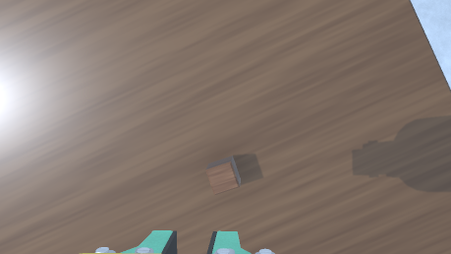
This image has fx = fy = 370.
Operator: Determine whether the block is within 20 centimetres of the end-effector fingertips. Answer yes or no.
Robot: yes
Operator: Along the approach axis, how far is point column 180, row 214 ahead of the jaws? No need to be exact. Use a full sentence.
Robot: The along-axis distance from the fingertips to point column 180, row 214 works out to 12 centimetres.
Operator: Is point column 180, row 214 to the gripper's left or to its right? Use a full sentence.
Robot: For alignment with point column 180, row 214, the direction of travel is left.
